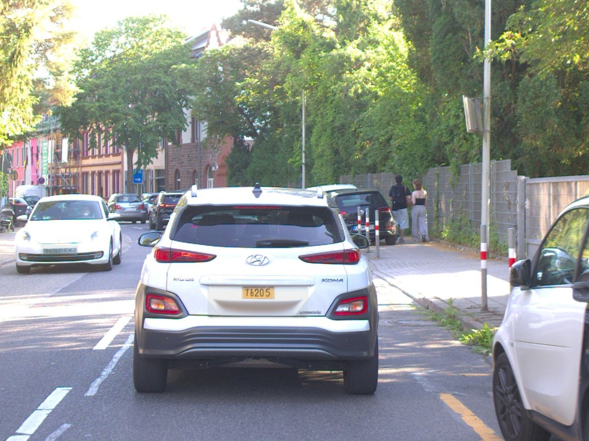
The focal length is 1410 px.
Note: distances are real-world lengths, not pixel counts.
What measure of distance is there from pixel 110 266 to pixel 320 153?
3103cm

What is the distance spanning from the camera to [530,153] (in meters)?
29.1

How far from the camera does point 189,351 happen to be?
960cm

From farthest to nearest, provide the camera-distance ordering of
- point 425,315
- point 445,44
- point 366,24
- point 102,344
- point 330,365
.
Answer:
point 366,24
point 445,44
point 425,315
point 102,344
point 330,365

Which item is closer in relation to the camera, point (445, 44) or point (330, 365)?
point (330, 365)

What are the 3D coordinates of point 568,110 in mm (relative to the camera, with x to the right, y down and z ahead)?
(5448, -2175, 28173)

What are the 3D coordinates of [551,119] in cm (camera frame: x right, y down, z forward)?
(495, -193, 2732)

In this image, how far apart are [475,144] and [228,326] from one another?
22.7 meters

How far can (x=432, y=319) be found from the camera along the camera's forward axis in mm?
17313

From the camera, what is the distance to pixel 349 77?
168 feet

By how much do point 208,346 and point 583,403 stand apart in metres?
3.24

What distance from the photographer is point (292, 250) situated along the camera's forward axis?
9698 mm

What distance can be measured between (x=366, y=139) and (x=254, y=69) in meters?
25.1

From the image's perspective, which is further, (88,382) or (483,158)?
(483,158)

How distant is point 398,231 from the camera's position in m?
34.5

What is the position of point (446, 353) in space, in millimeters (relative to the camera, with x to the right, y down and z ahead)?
(1492, 1295, 13878)

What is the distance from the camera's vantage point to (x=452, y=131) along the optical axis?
33.9m

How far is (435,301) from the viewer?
1887 centimetres

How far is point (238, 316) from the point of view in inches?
378

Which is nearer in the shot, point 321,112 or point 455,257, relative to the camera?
point 455,257

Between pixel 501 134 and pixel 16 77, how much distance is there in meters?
13.4

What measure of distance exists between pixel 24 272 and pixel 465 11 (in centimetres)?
1114

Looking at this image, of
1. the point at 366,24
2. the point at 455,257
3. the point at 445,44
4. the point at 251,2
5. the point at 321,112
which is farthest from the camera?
the point at 251,2
